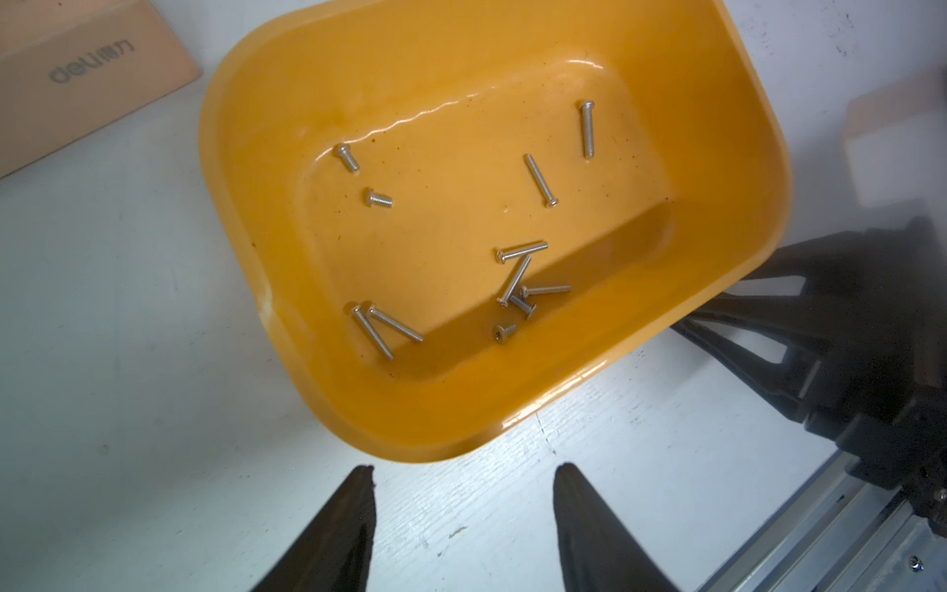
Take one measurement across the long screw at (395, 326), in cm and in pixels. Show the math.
True size ~ 3.2 cm
Opposite edges: (368, 308), (420, 342)
Size in the image = sqrt((420 - 368)**2 + (342 - 308)**2) = 62 px
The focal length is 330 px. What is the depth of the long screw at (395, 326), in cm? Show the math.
Depth = focal length * true size / size in the image = 330 * 3.2 / 62 = 17.0 cm
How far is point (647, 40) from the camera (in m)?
0.19
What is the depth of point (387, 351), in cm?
17.5
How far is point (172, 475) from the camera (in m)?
0.16
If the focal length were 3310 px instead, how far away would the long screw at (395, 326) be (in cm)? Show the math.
Depth = focal length * true size / size in the image = 3310 * 3.2 / 62 = 170.8 cm
